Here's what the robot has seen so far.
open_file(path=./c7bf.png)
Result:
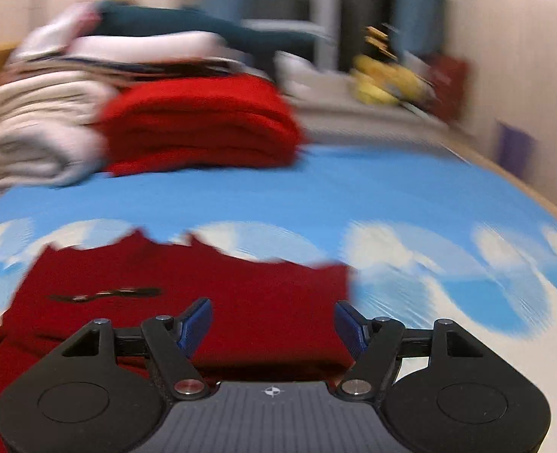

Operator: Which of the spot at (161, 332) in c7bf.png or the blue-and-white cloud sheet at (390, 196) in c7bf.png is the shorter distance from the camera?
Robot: The spot at (161, 332) in c7bf.png sits closer.
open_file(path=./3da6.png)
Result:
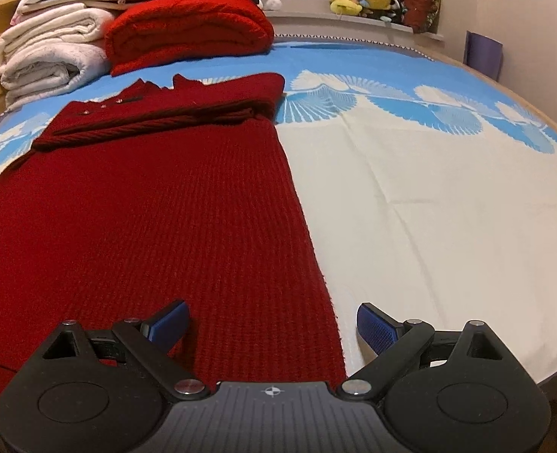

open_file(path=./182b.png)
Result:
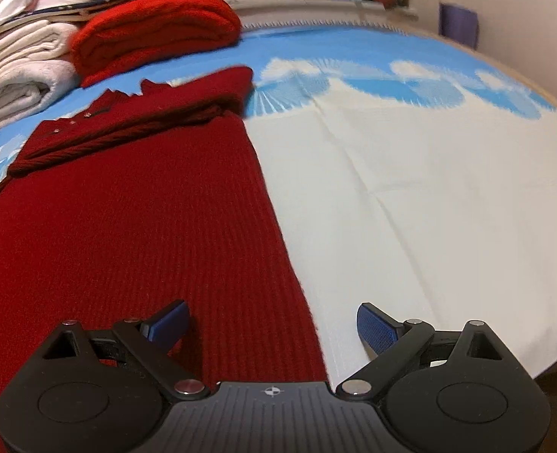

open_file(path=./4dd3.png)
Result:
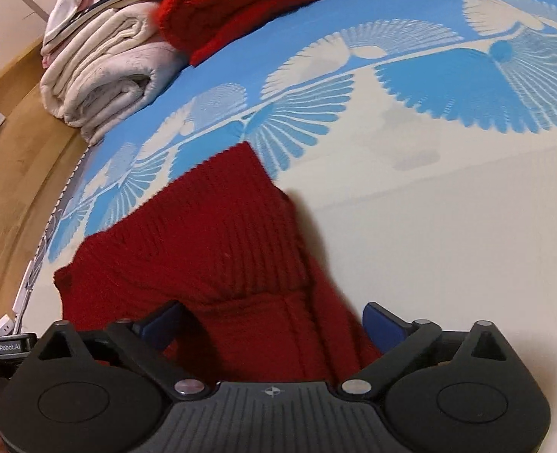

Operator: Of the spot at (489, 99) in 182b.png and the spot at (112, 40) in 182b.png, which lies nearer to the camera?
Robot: The spot at (489, 99) in 182b.png, it seems.
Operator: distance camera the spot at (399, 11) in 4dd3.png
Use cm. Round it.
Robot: 33 cm, roughly.
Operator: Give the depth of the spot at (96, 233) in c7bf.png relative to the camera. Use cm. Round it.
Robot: 47 cm from the camera.
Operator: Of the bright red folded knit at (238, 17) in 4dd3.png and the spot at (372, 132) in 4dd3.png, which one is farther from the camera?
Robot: Looks like the bright red folded knit at (238, 17) in 4dd3.png.
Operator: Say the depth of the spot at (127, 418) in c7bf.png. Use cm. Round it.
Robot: Around 4 cm.
